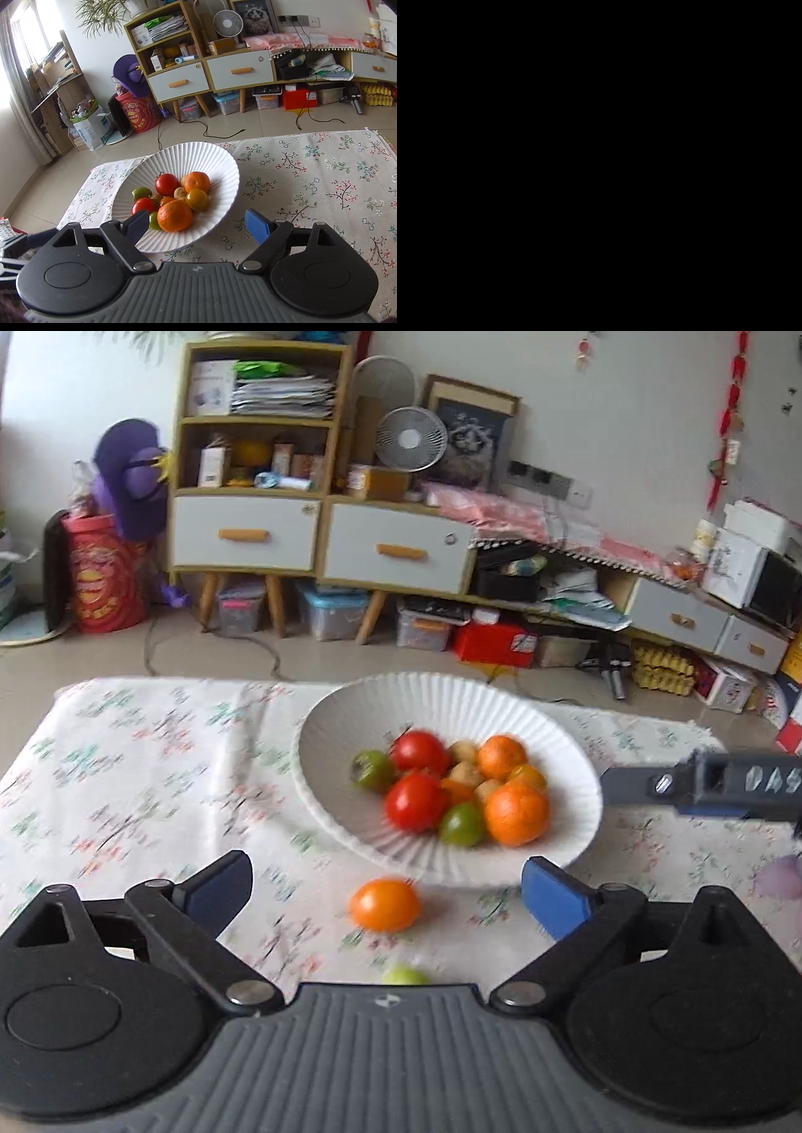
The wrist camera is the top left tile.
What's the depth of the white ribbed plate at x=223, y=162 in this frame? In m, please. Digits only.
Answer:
0.282
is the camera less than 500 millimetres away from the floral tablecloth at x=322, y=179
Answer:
yes
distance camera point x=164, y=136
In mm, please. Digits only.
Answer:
1237
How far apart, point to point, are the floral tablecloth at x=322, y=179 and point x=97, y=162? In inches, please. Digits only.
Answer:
57.8
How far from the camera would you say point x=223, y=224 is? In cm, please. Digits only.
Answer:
24.7
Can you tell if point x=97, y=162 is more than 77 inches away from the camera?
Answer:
no
